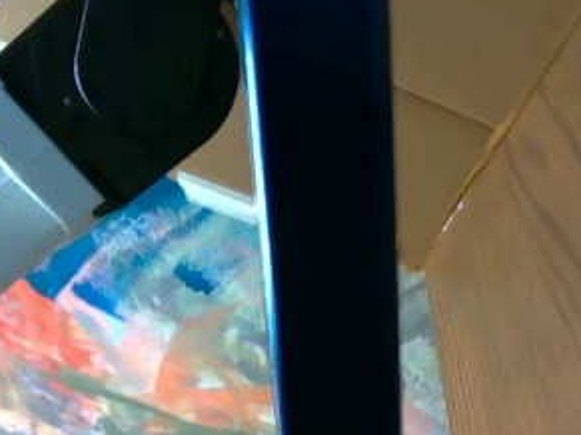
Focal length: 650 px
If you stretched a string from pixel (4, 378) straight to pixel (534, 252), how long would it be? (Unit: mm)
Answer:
It's about 886 millimetres.
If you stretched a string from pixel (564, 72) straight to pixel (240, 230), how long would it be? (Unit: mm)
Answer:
It's about 437 millimetres.
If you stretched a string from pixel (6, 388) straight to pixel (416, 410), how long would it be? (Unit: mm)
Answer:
It's about 687 millimetres.
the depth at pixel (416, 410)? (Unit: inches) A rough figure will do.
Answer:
About 39 inches from the camera.
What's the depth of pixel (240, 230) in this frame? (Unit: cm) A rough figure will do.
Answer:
About 88 centimetres.
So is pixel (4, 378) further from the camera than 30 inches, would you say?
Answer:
Yes
